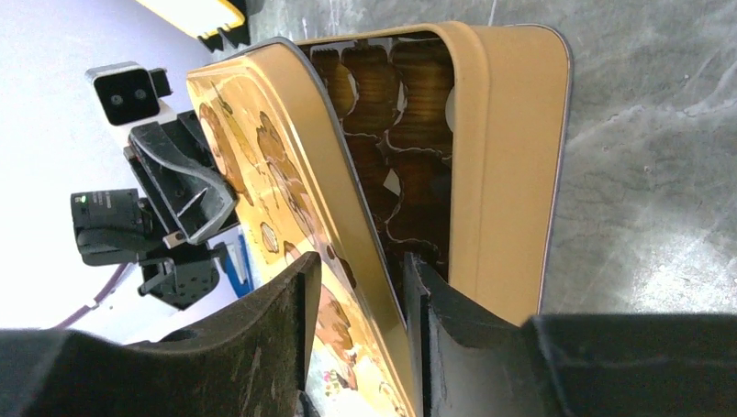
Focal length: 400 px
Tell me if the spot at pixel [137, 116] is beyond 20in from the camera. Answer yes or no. no
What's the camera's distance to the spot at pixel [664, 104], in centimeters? 12.8
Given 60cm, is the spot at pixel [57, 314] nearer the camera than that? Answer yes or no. no
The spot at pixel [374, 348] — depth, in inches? 5.8
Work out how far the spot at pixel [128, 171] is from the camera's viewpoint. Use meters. 0.771
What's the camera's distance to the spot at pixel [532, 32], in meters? 0.146
